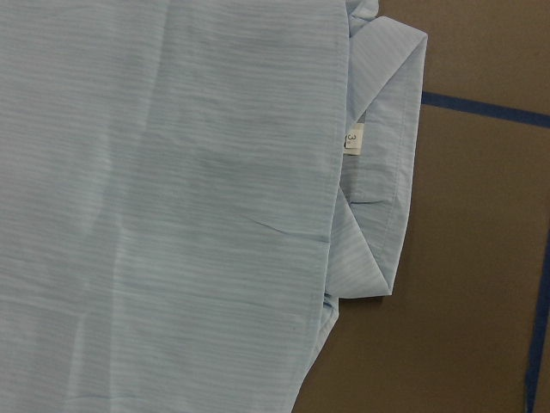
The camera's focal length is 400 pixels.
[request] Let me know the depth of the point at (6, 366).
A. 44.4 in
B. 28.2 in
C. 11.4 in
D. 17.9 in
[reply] C.
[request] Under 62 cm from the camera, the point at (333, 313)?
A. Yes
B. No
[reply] A.
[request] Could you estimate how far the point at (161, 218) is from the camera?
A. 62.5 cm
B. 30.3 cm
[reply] B.
